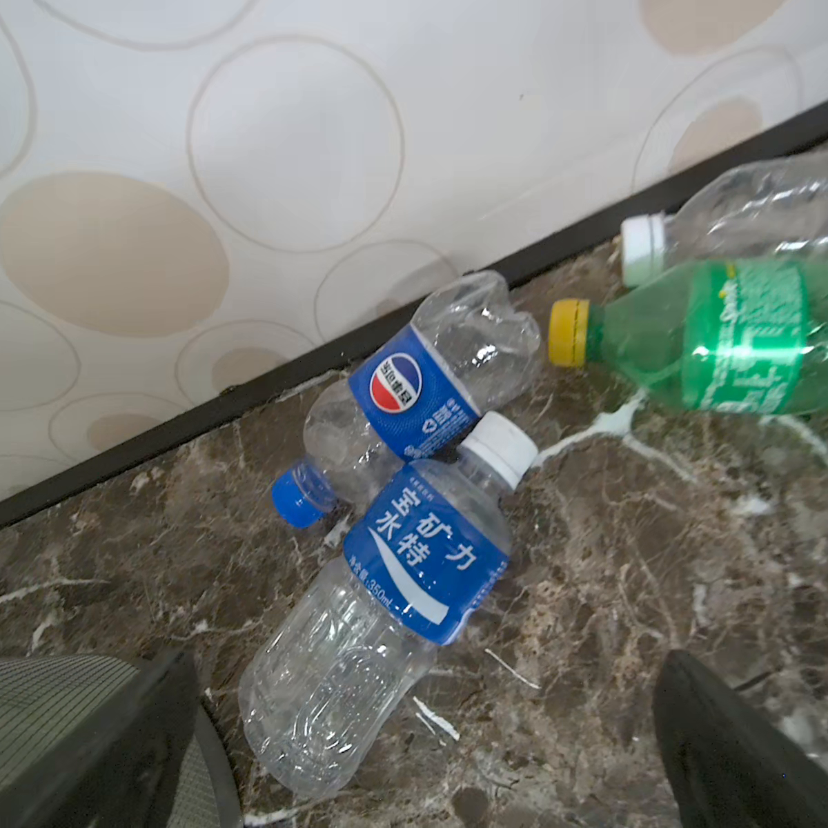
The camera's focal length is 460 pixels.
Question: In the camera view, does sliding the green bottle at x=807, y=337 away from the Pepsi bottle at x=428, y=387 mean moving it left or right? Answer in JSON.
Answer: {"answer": "right"}

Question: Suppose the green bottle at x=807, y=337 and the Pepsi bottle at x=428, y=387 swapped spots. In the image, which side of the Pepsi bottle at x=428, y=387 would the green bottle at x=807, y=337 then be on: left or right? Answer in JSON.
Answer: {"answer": "left"}

